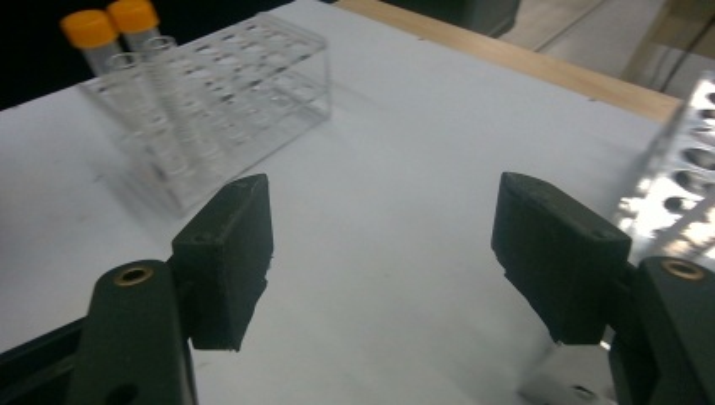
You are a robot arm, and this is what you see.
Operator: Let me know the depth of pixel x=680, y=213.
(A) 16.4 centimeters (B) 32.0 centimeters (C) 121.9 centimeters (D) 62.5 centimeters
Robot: A
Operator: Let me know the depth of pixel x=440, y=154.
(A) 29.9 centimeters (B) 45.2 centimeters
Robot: A
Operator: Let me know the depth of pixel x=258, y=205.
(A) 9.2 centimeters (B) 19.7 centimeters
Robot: A
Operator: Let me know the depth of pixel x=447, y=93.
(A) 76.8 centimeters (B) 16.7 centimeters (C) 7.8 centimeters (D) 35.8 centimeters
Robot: D
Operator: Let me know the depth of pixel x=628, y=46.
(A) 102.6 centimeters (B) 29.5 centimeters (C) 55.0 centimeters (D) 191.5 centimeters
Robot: D
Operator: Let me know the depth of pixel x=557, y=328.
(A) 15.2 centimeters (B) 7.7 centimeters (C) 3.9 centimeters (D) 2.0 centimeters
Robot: B
